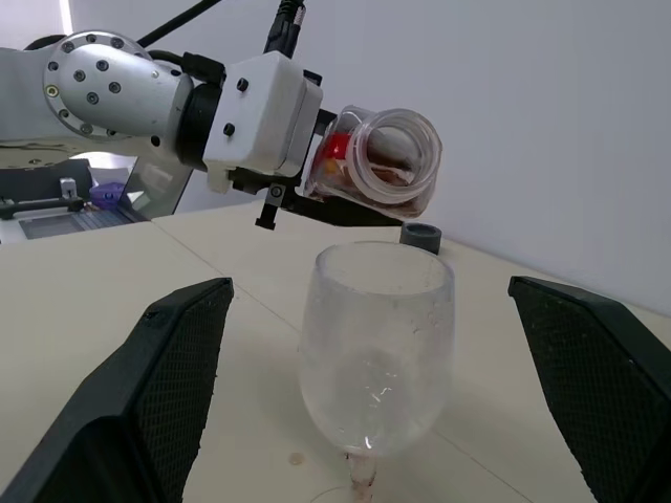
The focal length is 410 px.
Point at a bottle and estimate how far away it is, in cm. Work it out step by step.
Position in the image: (375, 161)
Endpoints: (321, 144), (436, 171)
Size in the image = √((436 − 321)² + (171 − 144)²) = 118 px
Real size ≈ 5.3 cm
Distance = focal length × real size / size in the image = 410 × 5.3 / 118 = 18.4 cm
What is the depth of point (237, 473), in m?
0.267
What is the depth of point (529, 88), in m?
0.574
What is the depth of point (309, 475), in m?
0.268
